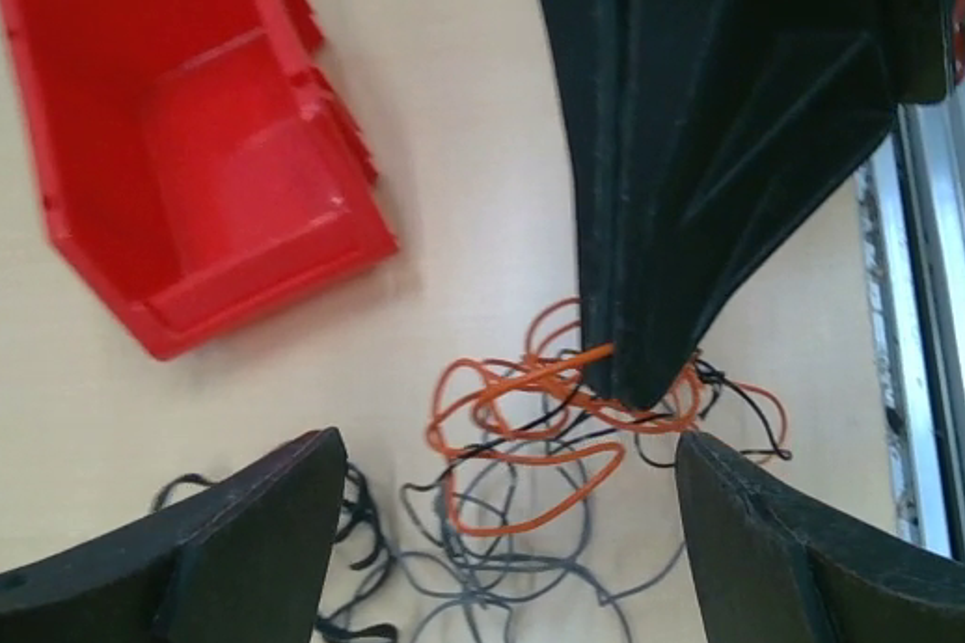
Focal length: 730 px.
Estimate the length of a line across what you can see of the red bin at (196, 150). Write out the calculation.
Physical span ≈ 12.1 cm
Opposite edges: (38, 189), (315, 64)
Span in the image = √((315 − 38)² + (189 − 64)²) = 304 px
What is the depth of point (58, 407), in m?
0.35
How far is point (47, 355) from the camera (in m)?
0.36
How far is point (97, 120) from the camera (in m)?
0.34
